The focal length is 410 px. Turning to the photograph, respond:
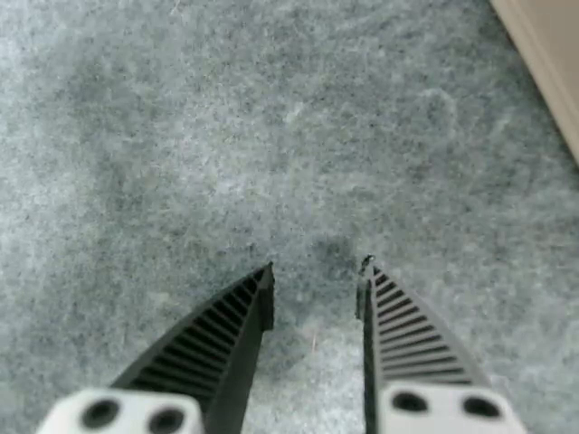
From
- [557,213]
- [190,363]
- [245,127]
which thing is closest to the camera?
[190,363]

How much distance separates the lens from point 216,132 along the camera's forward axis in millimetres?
142

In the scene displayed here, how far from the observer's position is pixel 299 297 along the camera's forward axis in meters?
0.13

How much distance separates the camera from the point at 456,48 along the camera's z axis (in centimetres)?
12.8

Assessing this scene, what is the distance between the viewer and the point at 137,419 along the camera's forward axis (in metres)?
0.07

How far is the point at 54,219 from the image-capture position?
0.504ft

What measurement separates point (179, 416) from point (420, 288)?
0.08 m

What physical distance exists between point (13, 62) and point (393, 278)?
0.545 ft

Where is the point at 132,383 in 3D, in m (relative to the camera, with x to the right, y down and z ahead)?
(-0.031, 0.032, 0.080)

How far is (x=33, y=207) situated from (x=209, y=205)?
7.2cm

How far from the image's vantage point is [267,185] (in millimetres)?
137

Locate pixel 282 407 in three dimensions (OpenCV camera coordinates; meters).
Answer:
(-0.002, 0.060, 0.129)

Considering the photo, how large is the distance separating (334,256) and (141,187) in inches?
2.85

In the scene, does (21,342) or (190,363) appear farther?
(21,342)

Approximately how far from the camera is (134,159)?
147 mm

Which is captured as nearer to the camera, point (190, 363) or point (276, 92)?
point (190, 363)

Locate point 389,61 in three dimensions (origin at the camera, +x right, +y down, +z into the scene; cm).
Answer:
(3.2, -5.0, 13.2)

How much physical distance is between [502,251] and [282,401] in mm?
81

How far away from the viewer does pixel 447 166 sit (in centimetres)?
12.6

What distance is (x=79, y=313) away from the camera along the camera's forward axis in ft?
0.48

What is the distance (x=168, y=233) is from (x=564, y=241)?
0.405 ft

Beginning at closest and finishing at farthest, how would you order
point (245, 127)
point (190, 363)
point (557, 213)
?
1. point (190, 363)
2. point (557, 213)
3. point (245, 127)
